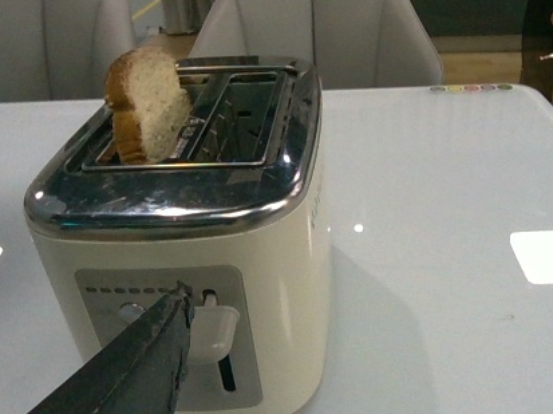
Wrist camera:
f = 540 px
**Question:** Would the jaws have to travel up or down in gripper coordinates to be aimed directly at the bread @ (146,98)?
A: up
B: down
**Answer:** B: down

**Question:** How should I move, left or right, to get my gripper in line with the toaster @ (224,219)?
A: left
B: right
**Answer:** A: left

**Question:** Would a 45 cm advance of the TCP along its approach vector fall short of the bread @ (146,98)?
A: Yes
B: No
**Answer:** B: No

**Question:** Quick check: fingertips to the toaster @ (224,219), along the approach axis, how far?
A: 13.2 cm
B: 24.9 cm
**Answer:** A: 13.2 cm

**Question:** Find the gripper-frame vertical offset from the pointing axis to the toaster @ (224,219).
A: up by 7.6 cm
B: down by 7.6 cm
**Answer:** B: down by 7.6 cm

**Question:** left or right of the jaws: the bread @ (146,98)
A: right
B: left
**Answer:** B: left

